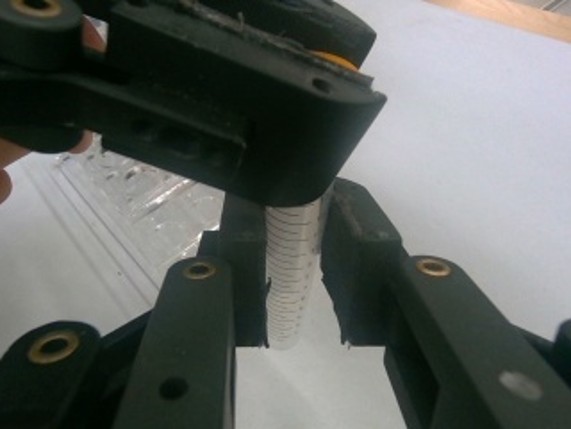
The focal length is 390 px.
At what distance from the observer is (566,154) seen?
0.262 m

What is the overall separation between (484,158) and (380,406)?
177 millimetres

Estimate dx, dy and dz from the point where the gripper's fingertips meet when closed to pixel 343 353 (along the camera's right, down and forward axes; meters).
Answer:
(0.024, 0.058, 0.070)

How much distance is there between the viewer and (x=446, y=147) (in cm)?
27.0

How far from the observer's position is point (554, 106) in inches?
11.56

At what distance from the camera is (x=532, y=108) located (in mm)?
294

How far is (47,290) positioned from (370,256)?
0.650 feet

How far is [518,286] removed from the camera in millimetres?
202

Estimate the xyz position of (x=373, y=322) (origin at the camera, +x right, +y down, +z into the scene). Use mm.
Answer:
(19, 23, 83)

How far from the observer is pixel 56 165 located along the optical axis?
0.882 ft

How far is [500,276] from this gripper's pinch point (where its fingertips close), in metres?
0.145

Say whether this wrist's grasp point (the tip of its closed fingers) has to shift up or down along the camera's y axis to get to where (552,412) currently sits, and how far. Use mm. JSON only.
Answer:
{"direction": "down", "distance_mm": 17}

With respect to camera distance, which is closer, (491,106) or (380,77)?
(491,106)

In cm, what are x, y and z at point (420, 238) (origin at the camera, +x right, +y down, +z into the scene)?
(7.5, 1.4, 22.2)

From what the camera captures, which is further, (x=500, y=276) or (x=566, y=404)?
(x=500, y=276)

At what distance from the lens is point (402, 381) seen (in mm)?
75

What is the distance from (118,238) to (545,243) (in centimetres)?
24.1

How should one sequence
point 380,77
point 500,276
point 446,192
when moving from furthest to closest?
point 380,77, point 446,192, point 500,276

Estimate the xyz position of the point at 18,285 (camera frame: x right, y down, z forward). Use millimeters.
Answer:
(-150, 40, 208)

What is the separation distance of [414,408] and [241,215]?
49 millimetres

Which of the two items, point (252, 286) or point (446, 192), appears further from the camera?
point (446, 192)

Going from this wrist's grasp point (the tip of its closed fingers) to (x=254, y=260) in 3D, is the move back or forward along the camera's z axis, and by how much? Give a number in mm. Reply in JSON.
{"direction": "back", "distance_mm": 35}

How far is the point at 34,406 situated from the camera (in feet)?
0.154

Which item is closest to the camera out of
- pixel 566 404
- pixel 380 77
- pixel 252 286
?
pixel 566 404

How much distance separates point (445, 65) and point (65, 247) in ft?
1.062

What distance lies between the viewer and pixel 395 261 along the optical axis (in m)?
0.079

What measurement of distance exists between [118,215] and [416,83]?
0.820 feet
